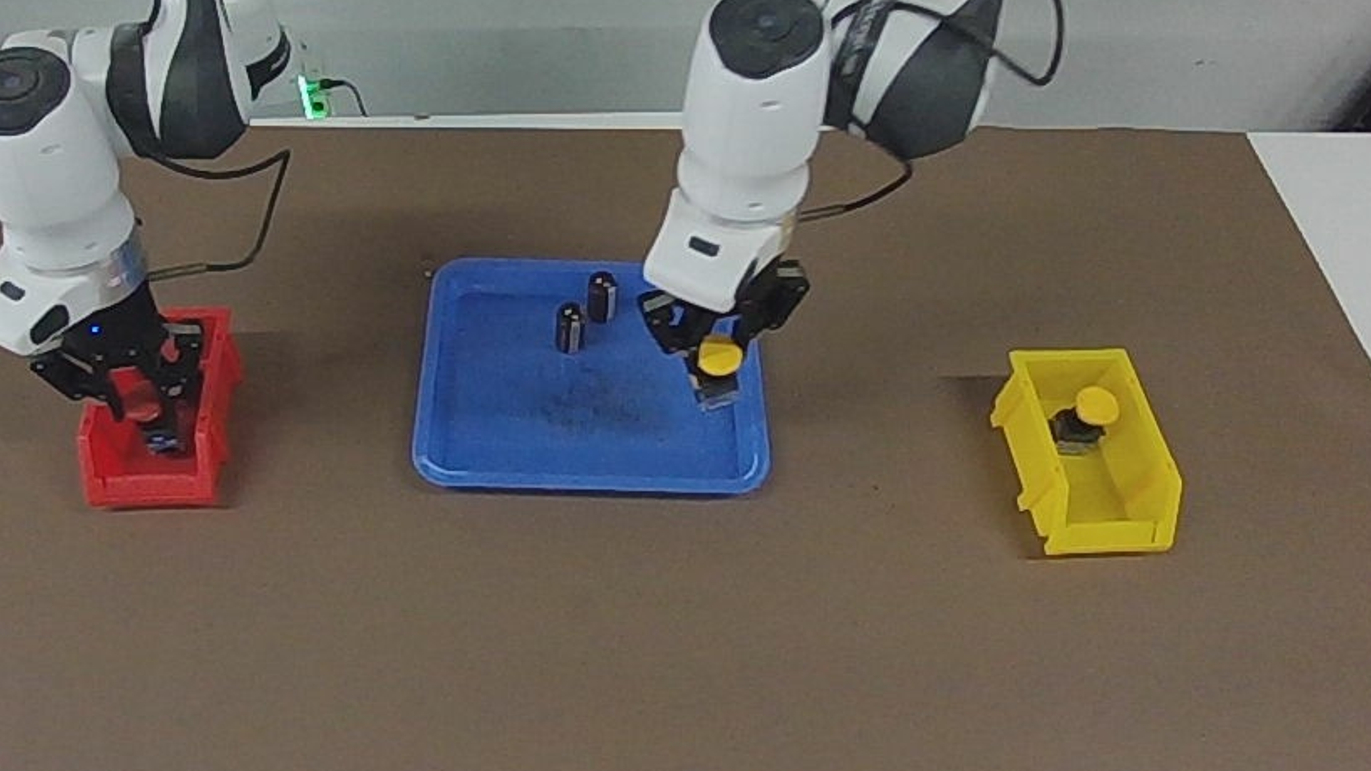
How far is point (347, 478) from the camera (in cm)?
96.7
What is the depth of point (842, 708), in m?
0.857
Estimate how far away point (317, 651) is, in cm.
87.5
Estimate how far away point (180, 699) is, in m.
0.849
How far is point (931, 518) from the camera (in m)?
0.955
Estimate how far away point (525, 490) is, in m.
0.961
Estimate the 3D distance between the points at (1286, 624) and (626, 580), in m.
0.581
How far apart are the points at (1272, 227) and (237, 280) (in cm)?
116.6
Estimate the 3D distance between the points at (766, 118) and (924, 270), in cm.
58.3
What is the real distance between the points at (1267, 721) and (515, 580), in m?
0.640
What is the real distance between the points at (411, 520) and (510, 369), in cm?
18.7
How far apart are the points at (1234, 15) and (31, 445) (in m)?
2.116
